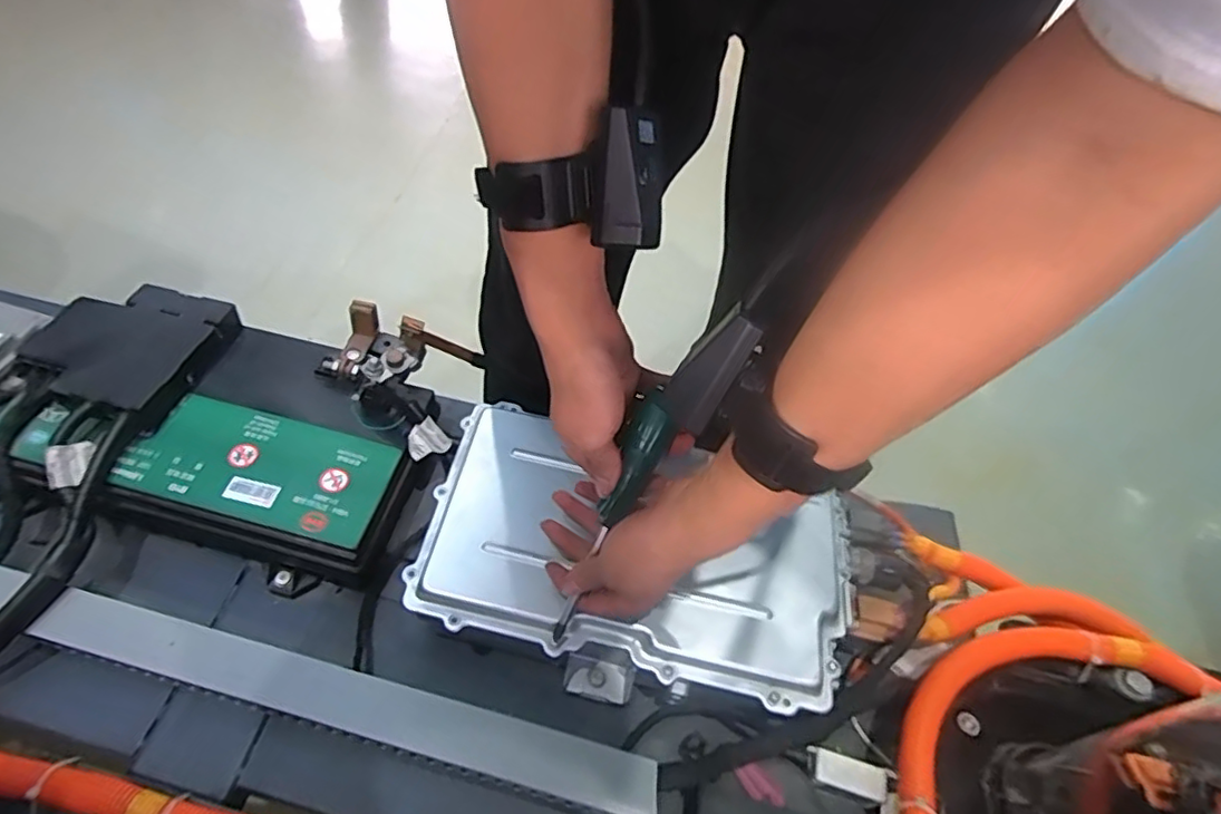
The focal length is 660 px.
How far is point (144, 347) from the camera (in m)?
0.59
